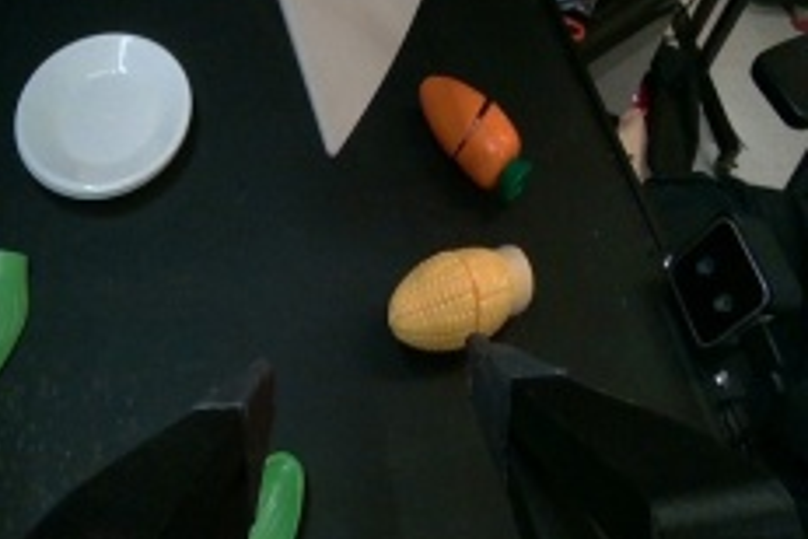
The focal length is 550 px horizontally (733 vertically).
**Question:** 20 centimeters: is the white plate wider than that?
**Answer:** nope

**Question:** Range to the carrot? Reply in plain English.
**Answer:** The depth is 33.5 centimeters.

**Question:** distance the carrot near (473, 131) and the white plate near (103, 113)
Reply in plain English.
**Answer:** My estimate is 22.9 centimeters.

